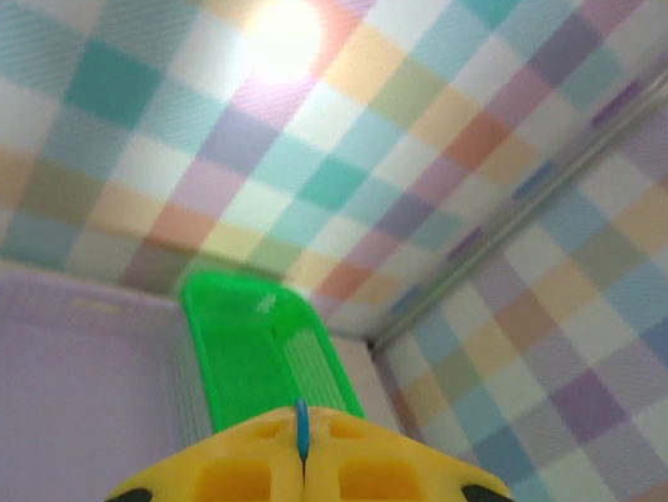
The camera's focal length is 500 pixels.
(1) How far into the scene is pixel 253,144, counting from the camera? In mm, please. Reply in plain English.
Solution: Approximately 679 mm.
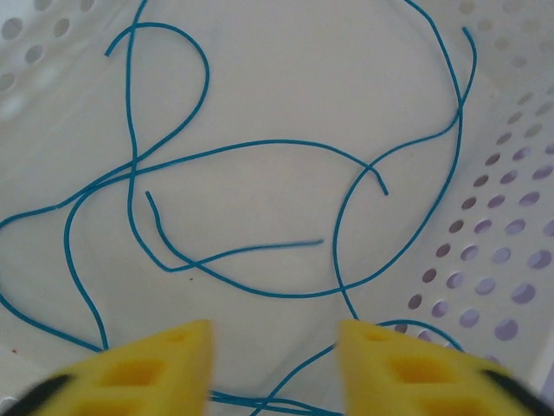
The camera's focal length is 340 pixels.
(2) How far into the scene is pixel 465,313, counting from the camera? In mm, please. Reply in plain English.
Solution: Approximately 137 mm.
